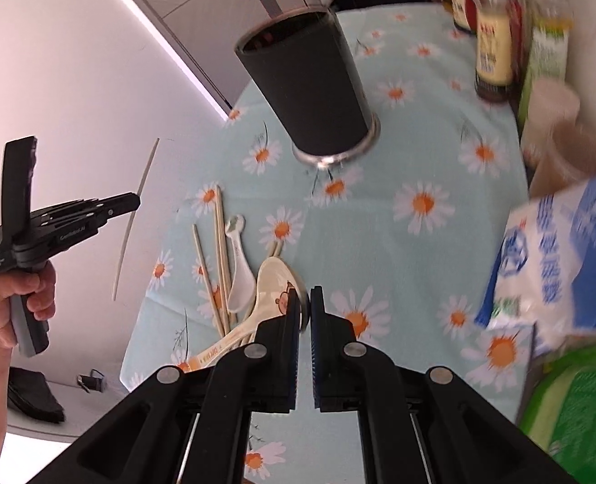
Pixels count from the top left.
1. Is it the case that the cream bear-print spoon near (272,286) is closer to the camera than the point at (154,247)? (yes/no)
Yes
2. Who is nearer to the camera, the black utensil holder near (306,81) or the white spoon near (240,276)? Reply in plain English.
Out of the black utensil holder near (306,81) and the white spoon near (240,276), closest to the camera is the black utensil holder.
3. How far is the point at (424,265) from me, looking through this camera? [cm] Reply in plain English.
The camera is separated from the point at (424,265) by 23 centimetres.
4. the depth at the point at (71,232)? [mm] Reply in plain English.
The z-distance from the camera to the point at (71,232) is 170 millimetres.
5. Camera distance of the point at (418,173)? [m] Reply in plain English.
The range from the camera to the point at (418,173) is 0.27 metres.
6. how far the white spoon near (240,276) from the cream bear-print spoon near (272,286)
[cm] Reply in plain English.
Straight-line distance, the white spoon near (240,276) to the cream bear-print spoon near (272,286): 5 centimetres.
